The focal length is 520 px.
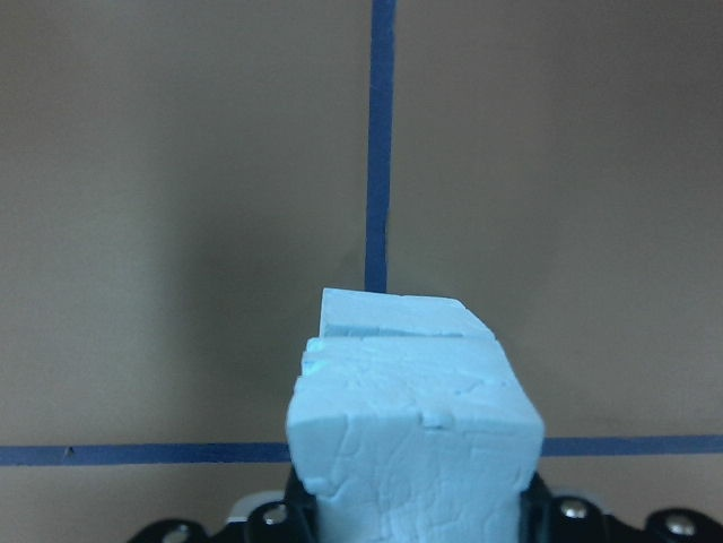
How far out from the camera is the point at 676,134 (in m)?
0.231

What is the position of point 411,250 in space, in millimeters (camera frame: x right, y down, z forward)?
(21, -10, 234)

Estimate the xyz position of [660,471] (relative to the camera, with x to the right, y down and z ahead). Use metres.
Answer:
(0.147, 0.098, 0.259)

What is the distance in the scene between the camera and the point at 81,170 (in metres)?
0.221

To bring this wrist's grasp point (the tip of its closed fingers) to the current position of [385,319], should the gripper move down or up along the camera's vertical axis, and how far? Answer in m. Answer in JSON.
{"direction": "up", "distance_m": 0.041}

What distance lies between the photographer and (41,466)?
0.242 metres

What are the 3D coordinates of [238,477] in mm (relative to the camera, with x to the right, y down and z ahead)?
(-59, 96, 248)

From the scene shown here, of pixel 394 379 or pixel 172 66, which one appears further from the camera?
pixel 172 66

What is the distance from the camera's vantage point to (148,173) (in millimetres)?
222

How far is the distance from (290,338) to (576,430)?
0.144m

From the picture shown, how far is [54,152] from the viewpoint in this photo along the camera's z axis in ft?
0.717

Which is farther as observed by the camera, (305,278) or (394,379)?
(305,278)

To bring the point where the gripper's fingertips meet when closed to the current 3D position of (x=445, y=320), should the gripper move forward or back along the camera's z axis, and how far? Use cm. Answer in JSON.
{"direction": "forward", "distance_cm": 4.5}

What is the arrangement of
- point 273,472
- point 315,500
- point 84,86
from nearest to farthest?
point 315,500 < point 84,86 < point 273,472

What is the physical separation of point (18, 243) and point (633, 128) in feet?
0.889

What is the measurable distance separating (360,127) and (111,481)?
19.9 cm

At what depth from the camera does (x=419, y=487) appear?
0.124m

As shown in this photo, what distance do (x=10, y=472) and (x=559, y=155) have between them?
28.8 cm

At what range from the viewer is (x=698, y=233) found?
0.239 m

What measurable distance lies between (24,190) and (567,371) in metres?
0.254

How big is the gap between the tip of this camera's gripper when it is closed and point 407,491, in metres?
0.037

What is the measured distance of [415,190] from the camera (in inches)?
9.02

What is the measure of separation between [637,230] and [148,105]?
0.220m

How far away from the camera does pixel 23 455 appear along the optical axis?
24.0 centimetres

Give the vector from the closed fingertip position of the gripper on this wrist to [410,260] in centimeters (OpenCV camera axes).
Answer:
(0.8, -6.3, 7.4)

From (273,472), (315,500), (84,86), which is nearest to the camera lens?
(315,500)

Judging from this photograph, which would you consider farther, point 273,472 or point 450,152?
point 273,472
